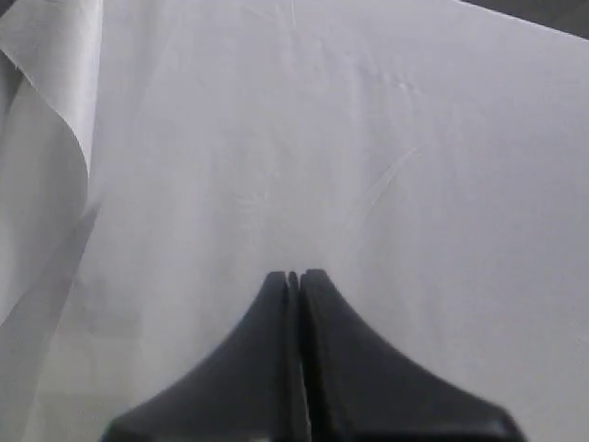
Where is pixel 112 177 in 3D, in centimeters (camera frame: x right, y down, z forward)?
(-15.4, -3.7, 39.3)

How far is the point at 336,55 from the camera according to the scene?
504mm

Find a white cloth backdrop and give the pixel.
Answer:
(372, 139)

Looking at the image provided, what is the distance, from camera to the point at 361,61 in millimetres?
514

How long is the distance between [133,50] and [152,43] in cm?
2.0

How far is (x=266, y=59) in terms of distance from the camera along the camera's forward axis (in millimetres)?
472

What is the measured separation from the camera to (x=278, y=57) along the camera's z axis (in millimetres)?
478

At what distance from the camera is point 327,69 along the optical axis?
0.50 meters

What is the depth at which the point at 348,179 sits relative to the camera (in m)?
0.47

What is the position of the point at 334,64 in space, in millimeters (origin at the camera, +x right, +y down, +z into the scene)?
(44, -172, 502)

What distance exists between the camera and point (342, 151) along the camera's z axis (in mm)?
476

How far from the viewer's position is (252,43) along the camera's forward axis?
46.9 cm
